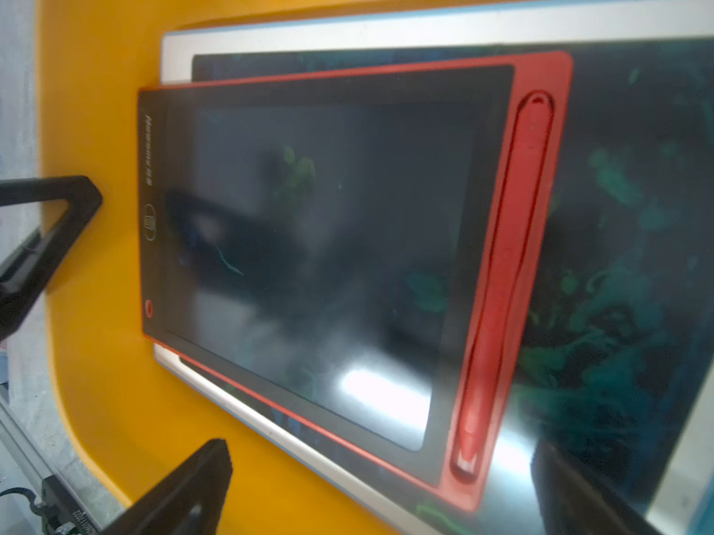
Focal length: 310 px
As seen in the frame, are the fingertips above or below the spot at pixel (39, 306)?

below

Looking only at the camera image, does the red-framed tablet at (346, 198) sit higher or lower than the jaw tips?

higher

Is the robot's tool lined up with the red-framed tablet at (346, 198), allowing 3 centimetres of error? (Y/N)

N

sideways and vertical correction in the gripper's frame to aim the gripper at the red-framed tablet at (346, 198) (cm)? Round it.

left by 2 centimetres, up by 6 centimetres

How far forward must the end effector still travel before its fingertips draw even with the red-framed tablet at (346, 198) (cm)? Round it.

6 centimetres

